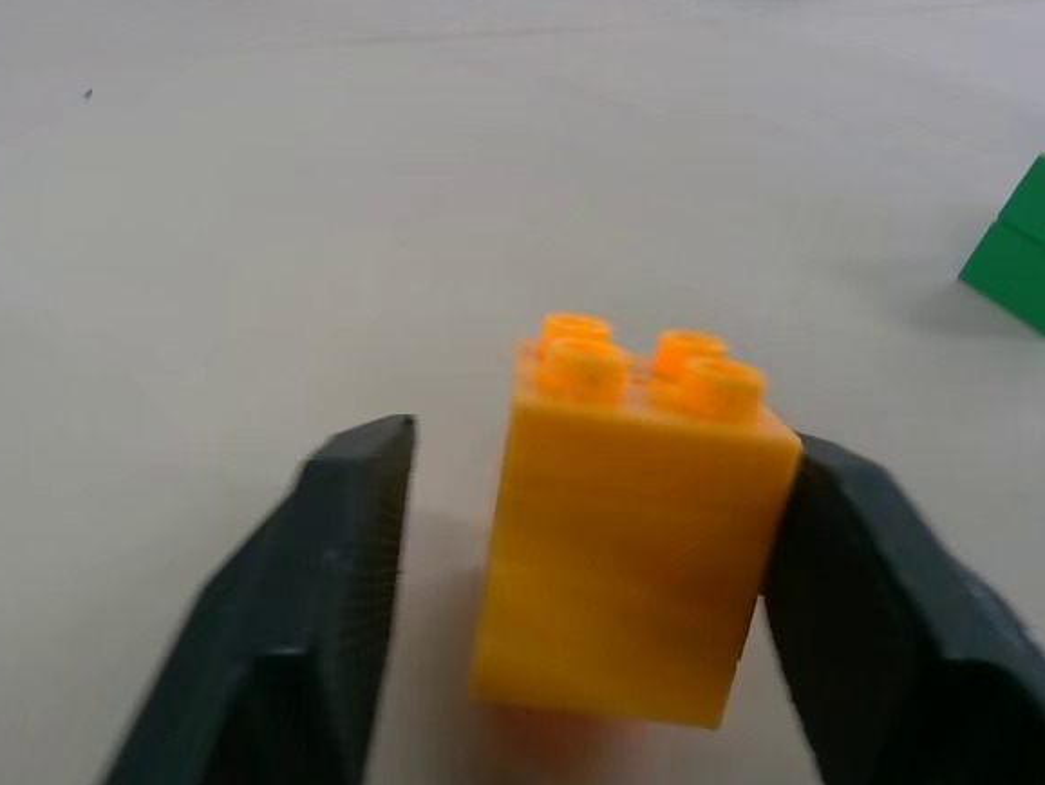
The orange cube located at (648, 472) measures 3 centimeters across.
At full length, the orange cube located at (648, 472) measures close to 5 centimeters.
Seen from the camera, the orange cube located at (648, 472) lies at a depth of 8 centimeters.
